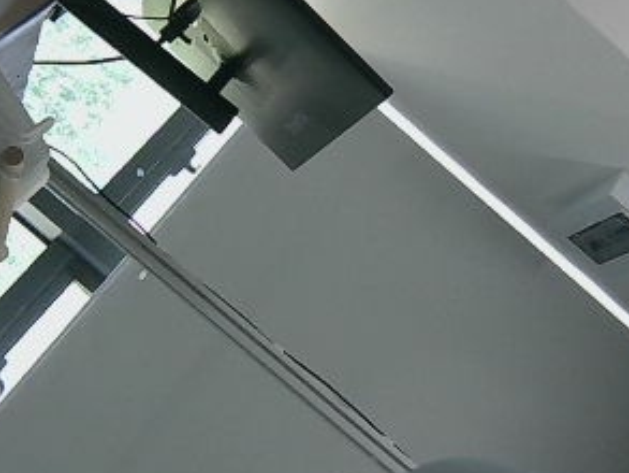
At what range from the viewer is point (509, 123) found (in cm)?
273.7

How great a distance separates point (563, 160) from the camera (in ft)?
8.945

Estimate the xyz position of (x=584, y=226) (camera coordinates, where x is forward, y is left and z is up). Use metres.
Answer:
(2.761, -0.738, 0.027)

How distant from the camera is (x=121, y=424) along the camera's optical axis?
250.8 cm

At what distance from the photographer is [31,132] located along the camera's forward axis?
27.99 inches

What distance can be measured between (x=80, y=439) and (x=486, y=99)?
54.53 inches

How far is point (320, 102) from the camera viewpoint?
3.703 ft

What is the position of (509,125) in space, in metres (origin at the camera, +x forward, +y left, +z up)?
(2.745, -0.533, 0.303)

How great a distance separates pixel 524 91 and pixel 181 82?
5.173 ft

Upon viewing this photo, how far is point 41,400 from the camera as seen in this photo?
8.100 ft

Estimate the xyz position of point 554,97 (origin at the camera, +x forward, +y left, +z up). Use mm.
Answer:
(2561, -612, 354)

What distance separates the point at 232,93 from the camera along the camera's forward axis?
4.381 ft

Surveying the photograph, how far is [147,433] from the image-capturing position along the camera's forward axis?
8.264 ft

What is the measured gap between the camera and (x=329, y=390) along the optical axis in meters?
1.428
